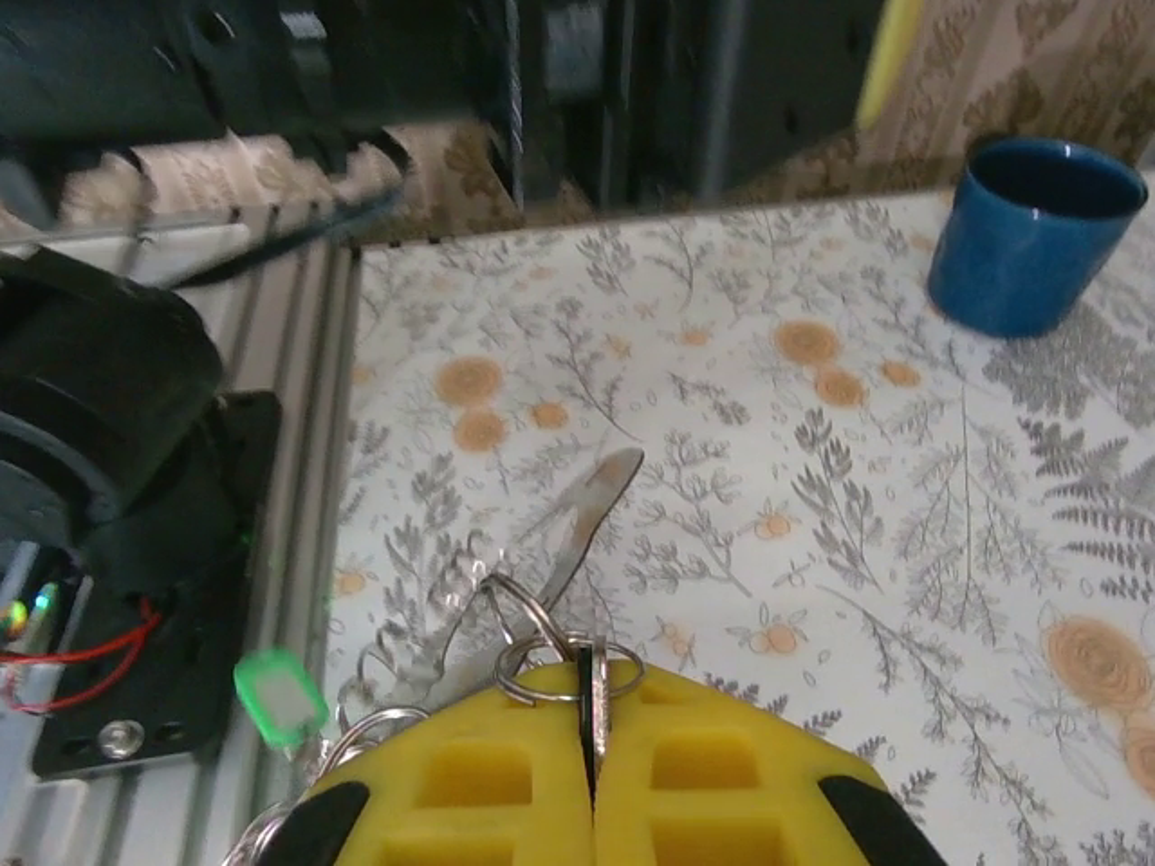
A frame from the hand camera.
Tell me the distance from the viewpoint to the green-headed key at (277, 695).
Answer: 11.3 inches or so.
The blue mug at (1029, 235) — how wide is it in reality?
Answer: Best guess: 3.3 inches.
